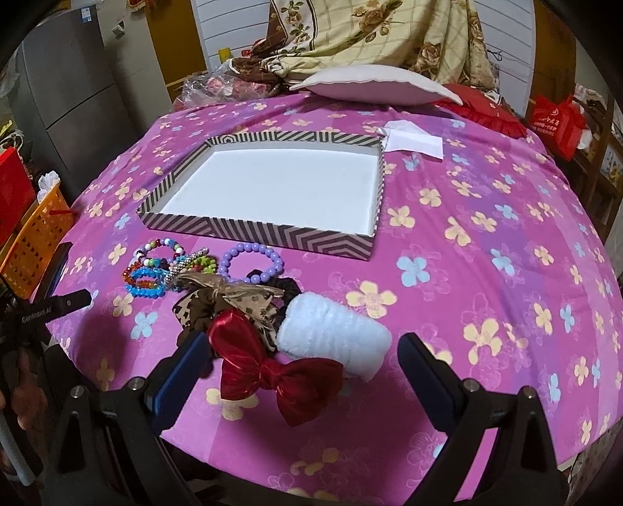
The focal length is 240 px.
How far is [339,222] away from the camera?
273mm

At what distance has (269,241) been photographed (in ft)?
0.836

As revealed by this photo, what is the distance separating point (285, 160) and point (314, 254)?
204mm

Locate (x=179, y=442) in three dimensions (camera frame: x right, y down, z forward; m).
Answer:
(-0.107, 0.156, 0.147)

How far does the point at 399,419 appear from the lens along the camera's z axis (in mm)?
148

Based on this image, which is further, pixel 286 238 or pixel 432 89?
pixel 432 89

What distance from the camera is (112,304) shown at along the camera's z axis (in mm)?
241

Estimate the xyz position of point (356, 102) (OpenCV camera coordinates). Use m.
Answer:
(0.157, -0.465, 0.549)

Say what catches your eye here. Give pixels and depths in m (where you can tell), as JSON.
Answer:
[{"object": "striped tray", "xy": [249, 229], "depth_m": 0.246}, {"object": "pink flowered sheet", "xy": [487, 241], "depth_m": 0.235}, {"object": "leopard-print bow", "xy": [221, 298], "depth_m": 0.199}, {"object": "white fluffy roll", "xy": [331, 334], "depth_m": 0.156}, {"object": "purple bead bracelet", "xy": [250, 262]}, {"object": "pale cushion", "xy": [374, 90], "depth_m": 0.446}]

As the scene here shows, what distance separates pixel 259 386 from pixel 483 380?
0.195 meters

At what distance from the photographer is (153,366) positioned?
0.192 metres

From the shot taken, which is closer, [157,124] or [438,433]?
[438,433]

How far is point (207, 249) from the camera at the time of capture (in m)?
0.257

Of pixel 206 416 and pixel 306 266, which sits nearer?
pixel 206 416

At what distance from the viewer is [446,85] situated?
0.560 metres

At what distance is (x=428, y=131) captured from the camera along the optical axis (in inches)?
16.39

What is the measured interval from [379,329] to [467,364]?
0.101 m

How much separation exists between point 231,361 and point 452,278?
22.4 cm
